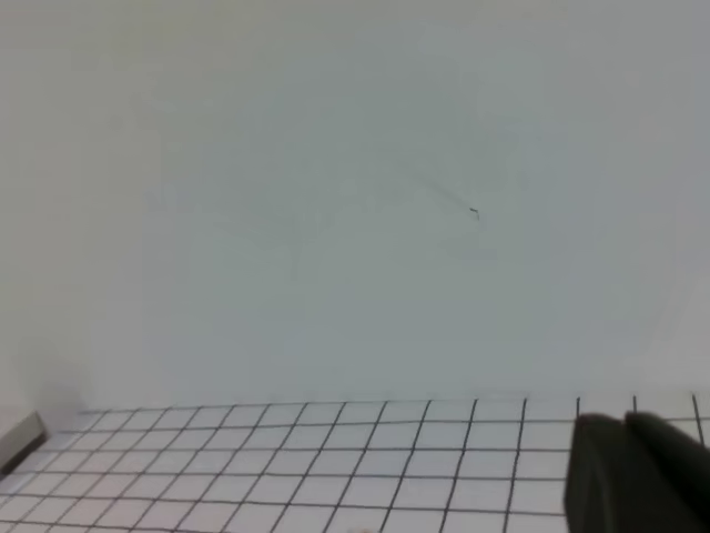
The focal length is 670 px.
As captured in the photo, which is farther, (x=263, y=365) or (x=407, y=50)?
(x=263, y=365)

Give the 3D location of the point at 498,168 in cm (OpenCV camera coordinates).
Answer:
(12.1, -9.2, 52.4)

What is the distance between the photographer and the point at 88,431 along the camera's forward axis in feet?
2.394

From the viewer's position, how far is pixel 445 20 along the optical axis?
487 mm

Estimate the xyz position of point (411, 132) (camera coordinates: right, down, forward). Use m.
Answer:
(0.054, -0.121, 0.532)

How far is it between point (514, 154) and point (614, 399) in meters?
0.222

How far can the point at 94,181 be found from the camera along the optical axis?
2.102 ft

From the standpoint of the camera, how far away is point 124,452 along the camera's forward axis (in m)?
0.669

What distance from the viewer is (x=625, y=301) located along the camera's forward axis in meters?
0.539

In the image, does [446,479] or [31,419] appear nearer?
[446,479]

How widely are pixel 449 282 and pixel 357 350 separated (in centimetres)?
11.6

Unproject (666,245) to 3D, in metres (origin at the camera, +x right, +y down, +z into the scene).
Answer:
(0.243, -0.031, 0.510)

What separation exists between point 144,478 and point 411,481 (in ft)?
0.818

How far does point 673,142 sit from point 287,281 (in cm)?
33.5

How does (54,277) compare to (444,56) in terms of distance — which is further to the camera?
(54,277)

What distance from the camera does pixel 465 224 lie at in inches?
21.75

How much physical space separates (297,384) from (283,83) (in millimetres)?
292

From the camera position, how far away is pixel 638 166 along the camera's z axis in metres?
0.493

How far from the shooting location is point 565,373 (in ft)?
1.906

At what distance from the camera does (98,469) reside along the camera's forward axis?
0.651m

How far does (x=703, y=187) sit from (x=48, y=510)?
600 mm
